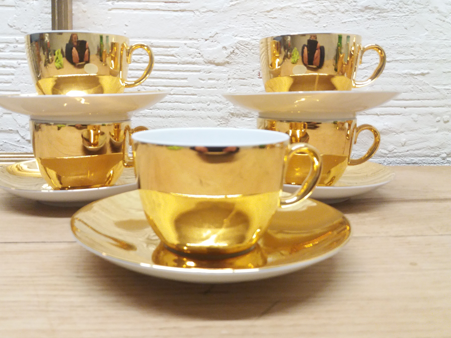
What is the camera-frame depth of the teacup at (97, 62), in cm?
35.9
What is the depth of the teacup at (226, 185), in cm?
24.3
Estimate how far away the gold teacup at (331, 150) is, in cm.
38.2
